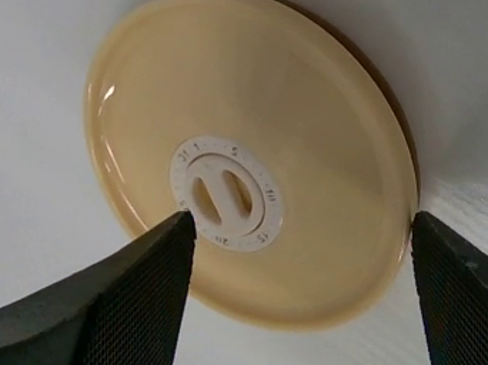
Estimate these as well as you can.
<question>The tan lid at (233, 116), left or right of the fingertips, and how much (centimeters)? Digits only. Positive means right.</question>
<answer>-2.1</answer>
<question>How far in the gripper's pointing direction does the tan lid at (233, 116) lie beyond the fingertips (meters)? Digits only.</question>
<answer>0.035</answer>
